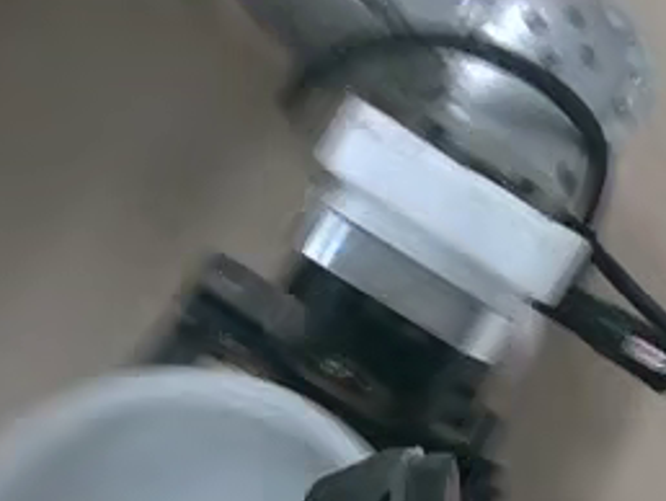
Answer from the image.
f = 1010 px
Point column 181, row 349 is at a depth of 23.1 cm.
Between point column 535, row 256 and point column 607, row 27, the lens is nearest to point column 535, row 256.
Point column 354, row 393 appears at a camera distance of 21.3 cm.
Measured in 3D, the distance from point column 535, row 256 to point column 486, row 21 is 9.9 cm.
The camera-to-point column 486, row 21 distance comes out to 25.4 cm.
